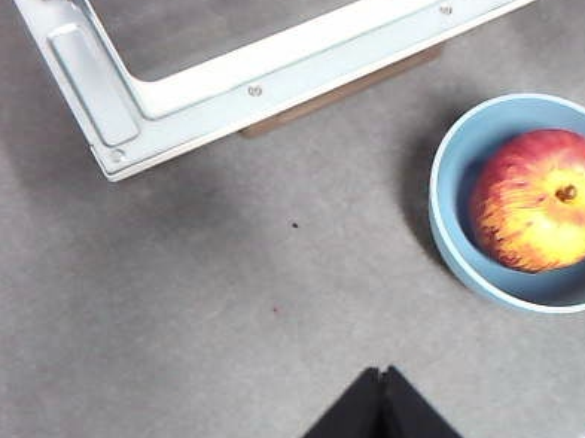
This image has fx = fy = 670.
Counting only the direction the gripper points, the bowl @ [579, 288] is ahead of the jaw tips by 0.225 metres.
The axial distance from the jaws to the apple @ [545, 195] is 0.219 metres.
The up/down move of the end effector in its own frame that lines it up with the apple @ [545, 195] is 0.020 metres down.
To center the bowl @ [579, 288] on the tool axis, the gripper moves 0.105 metres to the right and 0.073 metres down.
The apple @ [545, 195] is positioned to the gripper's right.
